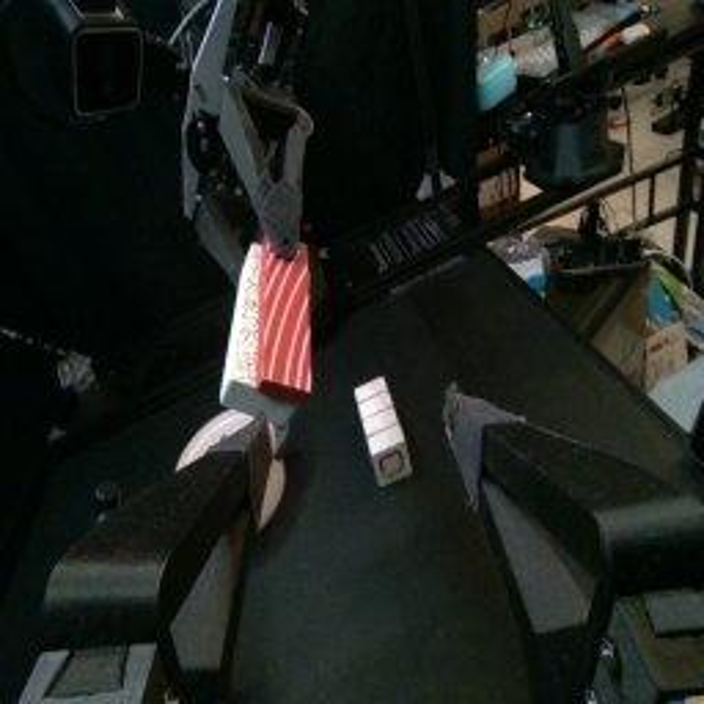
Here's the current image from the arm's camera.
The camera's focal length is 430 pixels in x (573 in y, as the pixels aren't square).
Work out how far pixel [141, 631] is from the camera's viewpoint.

69 millimeters

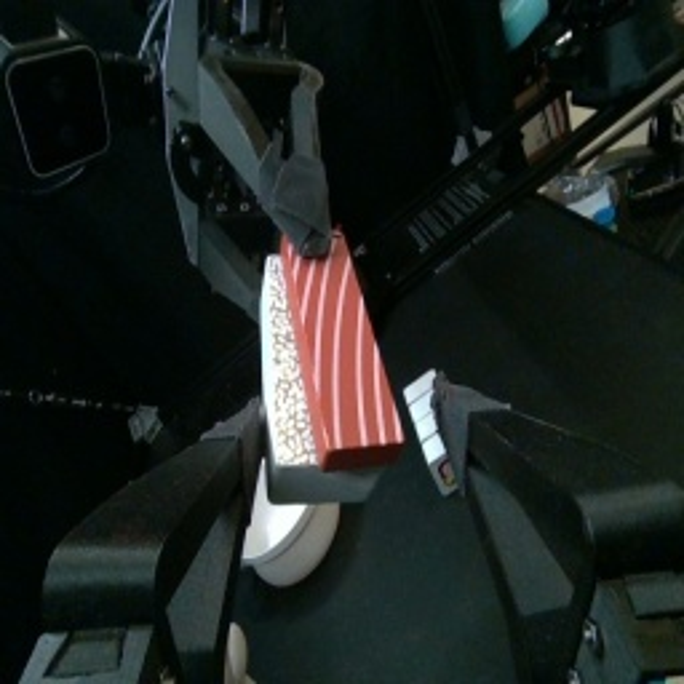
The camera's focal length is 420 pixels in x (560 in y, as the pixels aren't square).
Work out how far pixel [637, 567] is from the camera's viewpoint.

72 millimeters

